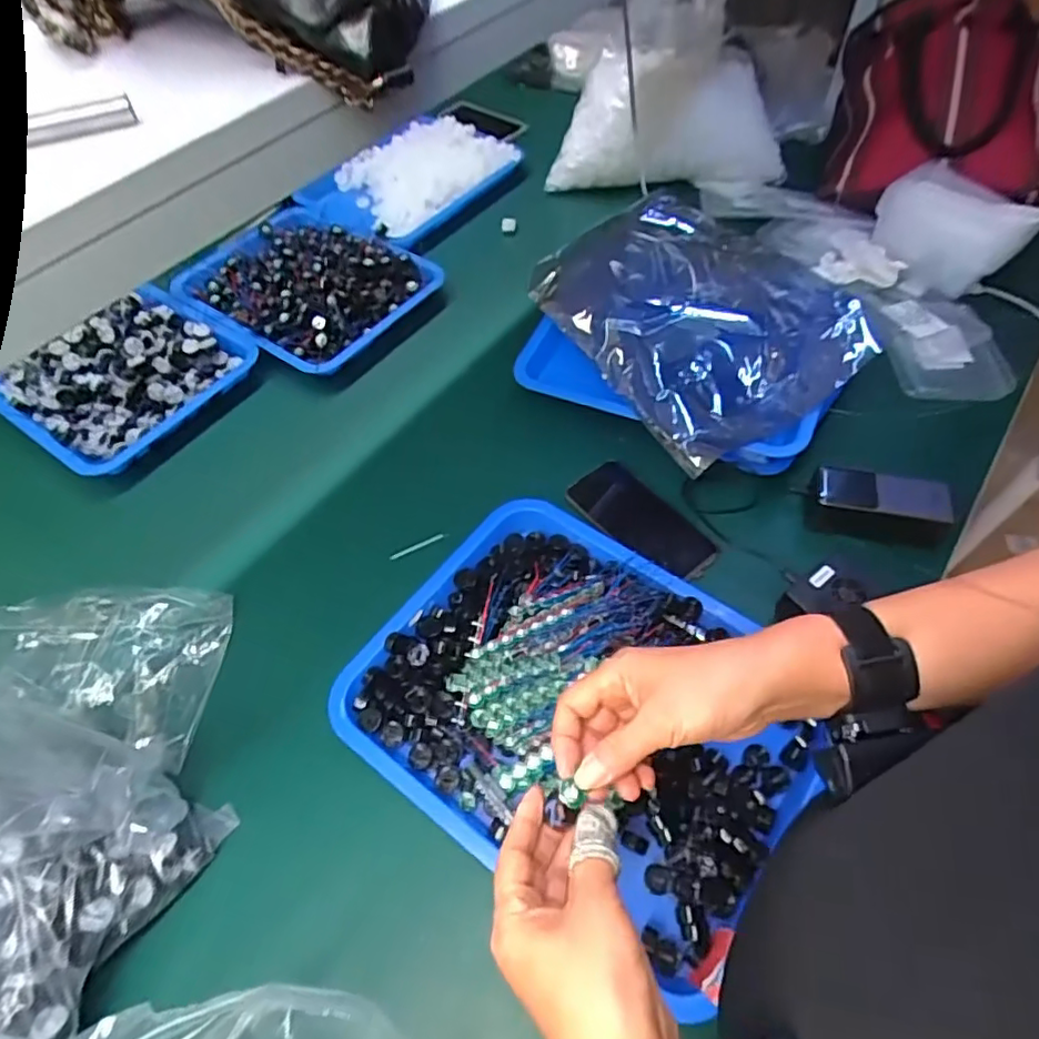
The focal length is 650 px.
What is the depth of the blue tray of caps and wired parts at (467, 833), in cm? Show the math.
Opposite edges: (332, 681), (717, 984)
True size across the view ≈ 41.6 cm
Size in pixels = √((717 − 332)² + (984 − 681)²) = 490 px
Depth = focal length × true size / size in pixels = 650 × 41.6 / 490 = 55.2 cm
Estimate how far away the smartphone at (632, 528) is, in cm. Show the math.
Opposite edges: (584, 475), (701, 571)
True size across the view ≈ 16.2 cm
Size in pixels = √((701 − 584)² + (571 − 475)²) = 151 px
Depth = focal length × true size / size in pixels = 650 × 16.2 / 151 = 69.7 cm
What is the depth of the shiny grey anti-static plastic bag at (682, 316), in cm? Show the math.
Opposite edges: (617, 215), (801, 420)
True size across the view ≈ 30.3 cm
Size in pixels = √((801 − 617)² + (420 − 215)²) = 275 px
Depth = focal length × true size / size in pixels = 650 × 30.3 / 275 = 71.6 cm
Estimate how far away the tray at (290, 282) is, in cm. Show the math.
Opposite edges: (171, 290), (444, 277)
True size across the view ≈ 35.8 cm
Size in pixels = √((444 − 171)² + (290 − 277)²) = 273 px
Depth = focal length × true size / size in pixels = 650 × 35.8 / 273 = 85.2 cm
